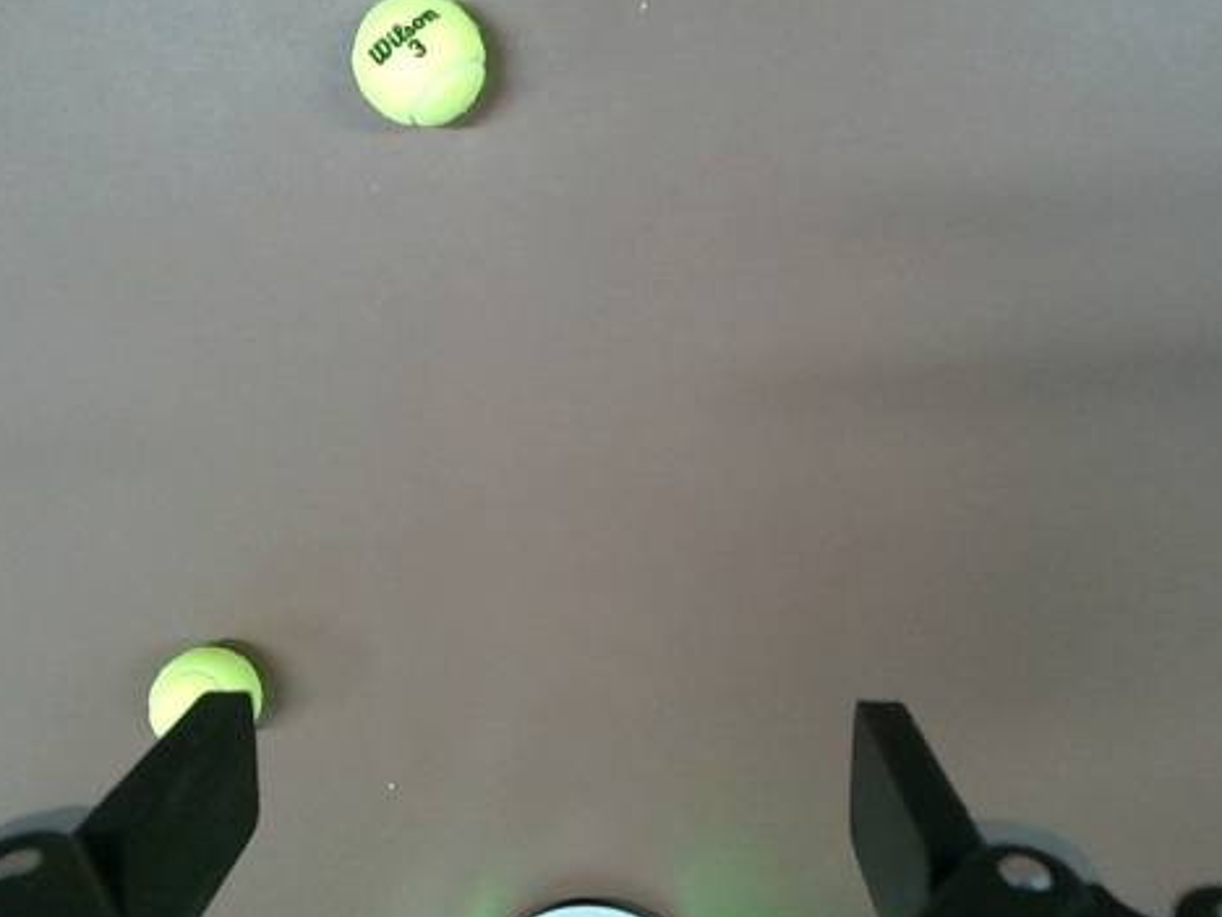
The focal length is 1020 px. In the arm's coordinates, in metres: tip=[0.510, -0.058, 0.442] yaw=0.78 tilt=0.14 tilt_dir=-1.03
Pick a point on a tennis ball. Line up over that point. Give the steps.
Tennis ball: at (416, 61)
Going straight down, the gripper lands at: (625, 312)
Error right in the picture ≈ -0.100 m
Error up in the picture ≈ 0.140 m
Picture right, in the arm's axes = (cos(yaw), sin(yaw)) = (cos(0.78), sin(0.78)) = (0.711, 0.703)
Picture up, in the arm's axes = (-sin(yaw), cos(yaw)) = (-0.703, 0.711)
Move = error right × picture right + error up × picture up = -0.100 × (0.711, 0.703) + 0.140 × (-0.703, 0.711) = (-0.170, 0.029) m
Goal = tip + move = (0.510, -0.058) + (-0.170, 0.029) = (0.340, -0.029) m
Length of the move = √((-0.170)² + 0.029²) = 0.172 m
Already lined up (within 0.02 m)? 0.172 ≥ 0.02, so no
